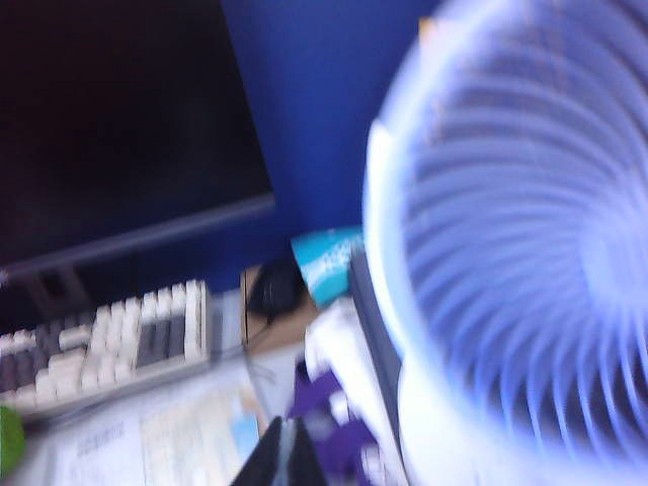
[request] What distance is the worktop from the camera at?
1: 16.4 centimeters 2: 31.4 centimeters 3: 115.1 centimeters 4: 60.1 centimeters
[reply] 4
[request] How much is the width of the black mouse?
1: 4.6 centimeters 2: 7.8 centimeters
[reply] 2
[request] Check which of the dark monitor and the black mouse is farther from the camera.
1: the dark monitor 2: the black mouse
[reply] 2
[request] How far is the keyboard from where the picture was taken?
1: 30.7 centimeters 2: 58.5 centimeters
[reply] 2
